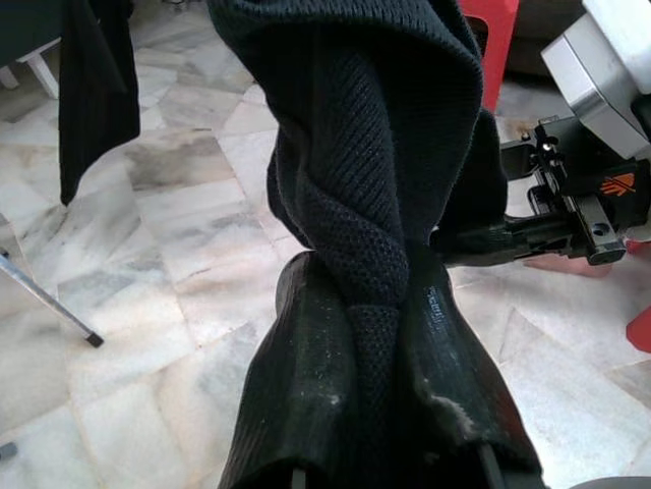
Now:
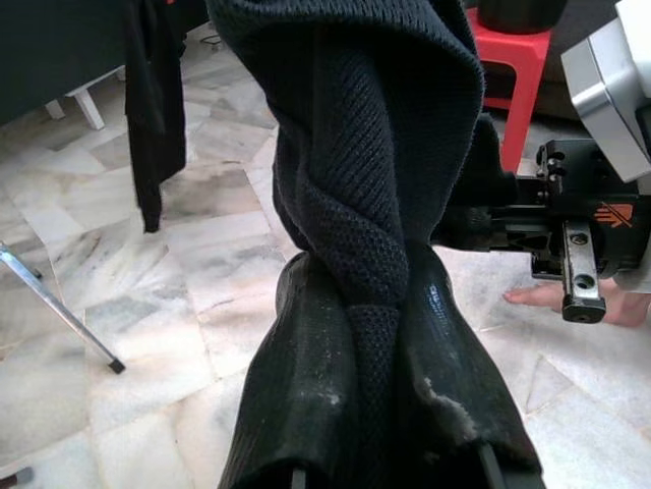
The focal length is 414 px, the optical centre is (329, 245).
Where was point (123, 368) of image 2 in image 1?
[101, 341]
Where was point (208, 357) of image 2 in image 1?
[187, 326]
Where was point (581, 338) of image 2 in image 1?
[551, 290]
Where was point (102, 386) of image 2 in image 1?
[81, 360]
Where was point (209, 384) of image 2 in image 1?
[189, 352]
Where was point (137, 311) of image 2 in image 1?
[112, 284]
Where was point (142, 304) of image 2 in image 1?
[117, 277]
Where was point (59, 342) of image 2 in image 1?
[33, 319]
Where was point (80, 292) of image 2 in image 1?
[51, 268]
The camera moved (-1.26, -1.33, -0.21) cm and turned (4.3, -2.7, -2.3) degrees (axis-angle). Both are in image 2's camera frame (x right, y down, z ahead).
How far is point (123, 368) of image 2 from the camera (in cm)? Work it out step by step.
In image 1: (101, 341)
Lens distortion: small
Corrected for the turn = (101, 341) rotated by (-4.3, 2.7, 2.3) degrees = (117, 363)
Disparity in x = 117 - 123 = -6 px, too small to triangulate
Depth by eye ~ 96.4 cm
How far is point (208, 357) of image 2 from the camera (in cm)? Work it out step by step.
In image 1: (187, 326)
Lens distortion: small
Corrected for the turn = (187, 326) rotated by (-4.3, 2.7, 2.3) degrees = (203, 352)
Disparity in x = 203 - 208 = -5 px, too small to triangulate
Depth by eye ~ 97.7 cm
